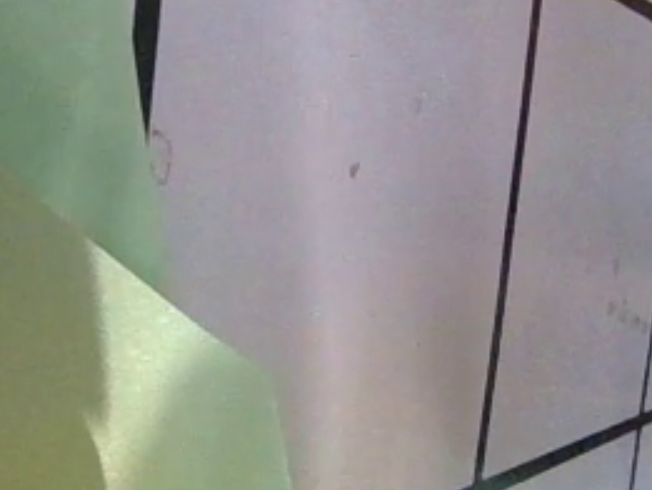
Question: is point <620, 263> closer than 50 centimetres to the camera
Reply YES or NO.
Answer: YES

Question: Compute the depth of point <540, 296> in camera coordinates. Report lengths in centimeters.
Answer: 20.4 centimetres

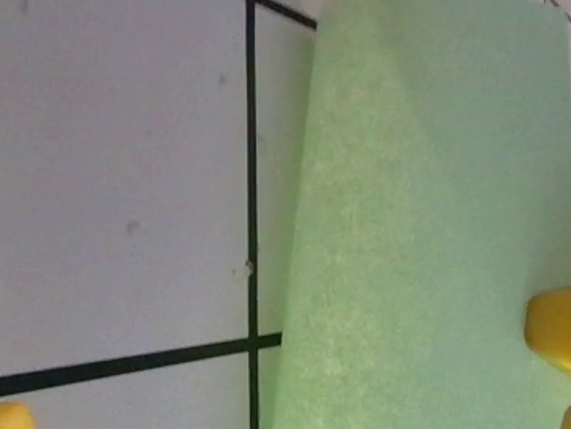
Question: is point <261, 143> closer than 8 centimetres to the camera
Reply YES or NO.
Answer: NO

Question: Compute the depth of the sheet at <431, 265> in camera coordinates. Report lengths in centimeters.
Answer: 17.5 centimetres

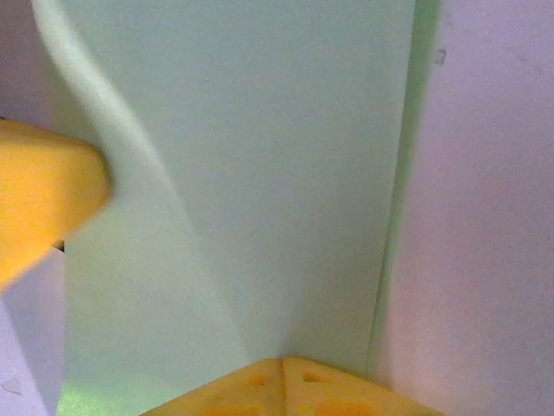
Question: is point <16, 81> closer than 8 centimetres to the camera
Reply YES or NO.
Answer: NO

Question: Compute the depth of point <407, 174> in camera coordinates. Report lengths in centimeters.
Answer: 6.2 centimetres

